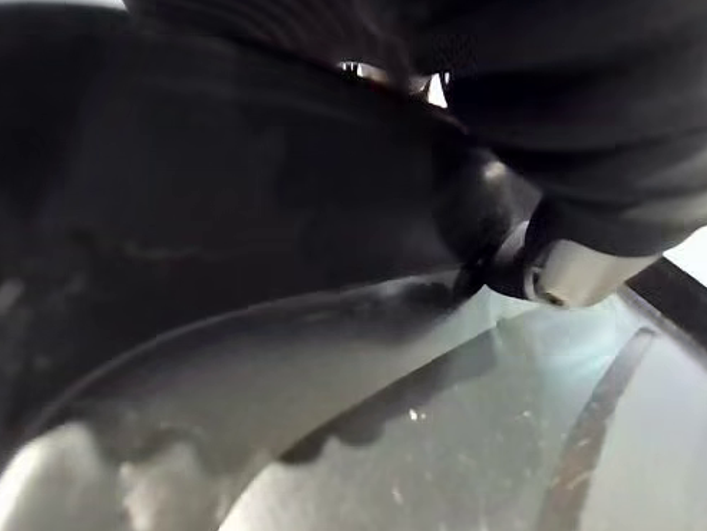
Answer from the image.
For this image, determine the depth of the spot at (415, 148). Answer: ~105 mm.
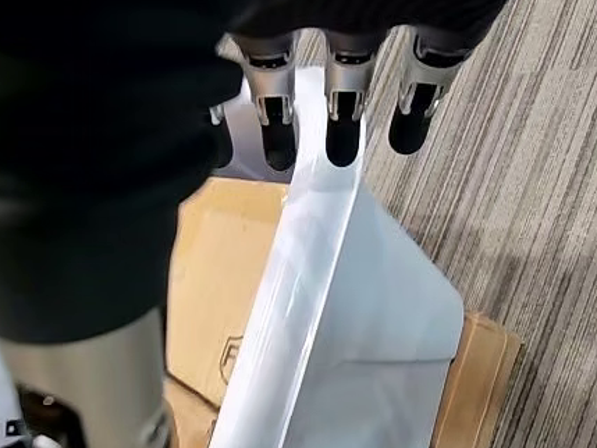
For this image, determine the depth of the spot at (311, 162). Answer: ~182 mm.
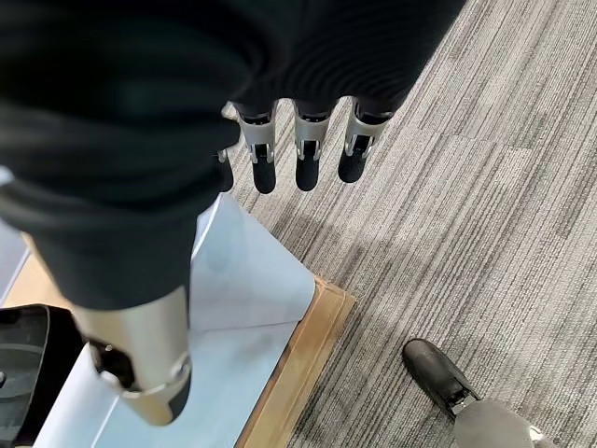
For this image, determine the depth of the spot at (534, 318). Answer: ~486 mm.
